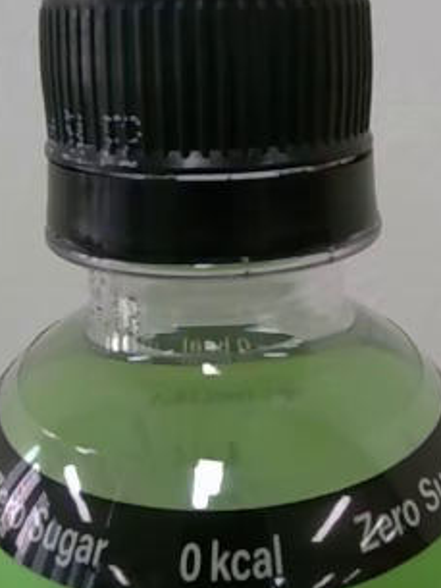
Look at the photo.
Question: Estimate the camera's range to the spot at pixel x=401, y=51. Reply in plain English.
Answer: The spot at pixel x=401, y=51 is at a depth of 18.9 centimeters.

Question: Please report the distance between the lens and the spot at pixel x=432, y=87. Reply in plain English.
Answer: The z-distance from the camera to the spot at pixel x=432, y=87 is 19.0 centimeters.

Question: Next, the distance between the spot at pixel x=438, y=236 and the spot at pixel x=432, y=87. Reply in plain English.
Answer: Measured point to point, the spot at pixel x=438, y=236 and the spot at pixel x=432, y=87 are 3.8 centimeters apart.

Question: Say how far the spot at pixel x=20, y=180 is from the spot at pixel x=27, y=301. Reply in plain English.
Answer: distance from the spot at pixel x=20, y=180 to the spot at pixel x=27, y=301 is roughly 3.5 centimeters

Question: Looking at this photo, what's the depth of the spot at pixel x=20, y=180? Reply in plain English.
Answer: Seen from the camera, the spot at pixel x=20, y=180 lies at a depth of 20.3 centimeters.

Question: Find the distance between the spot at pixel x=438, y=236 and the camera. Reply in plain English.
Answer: The camera sees the spot at pixel x=438, y=236 at a depth of 20.0 centimeters.

